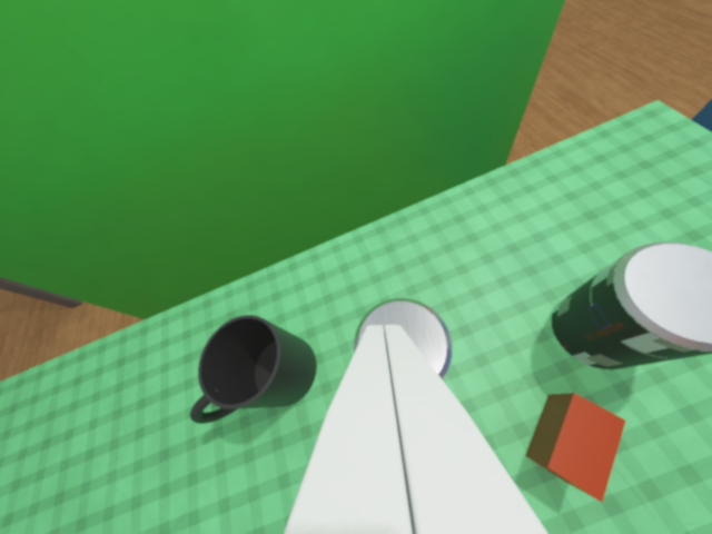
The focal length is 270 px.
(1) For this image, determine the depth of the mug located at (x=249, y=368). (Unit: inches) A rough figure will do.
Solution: About 12 in
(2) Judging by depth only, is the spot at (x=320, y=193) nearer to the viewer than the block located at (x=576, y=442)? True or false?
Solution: False
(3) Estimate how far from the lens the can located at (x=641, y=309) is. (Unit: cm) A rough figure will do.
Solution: About 17 cm
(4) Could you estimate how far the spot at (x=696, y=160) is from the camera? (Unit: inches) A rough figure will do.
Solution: About 13 in
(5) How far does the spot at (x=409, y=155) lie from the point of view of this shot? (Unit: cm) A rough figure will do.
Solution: About 60 cm
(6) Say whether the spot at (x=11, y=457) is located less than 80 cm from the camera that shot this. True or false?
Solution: True
